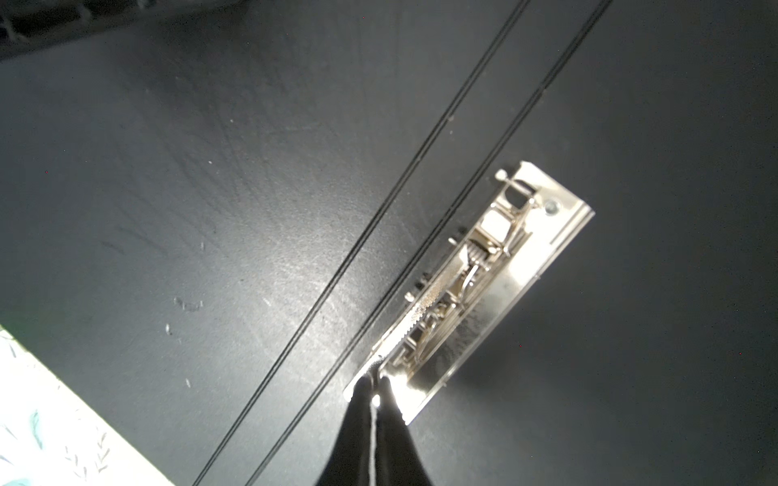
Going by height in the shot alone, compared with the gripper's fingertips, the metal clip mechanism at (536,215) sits higher.
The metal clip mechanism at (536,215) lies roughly 8.0cm from the fingertips.
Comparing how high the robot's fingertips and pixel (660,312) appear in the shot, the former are lower.
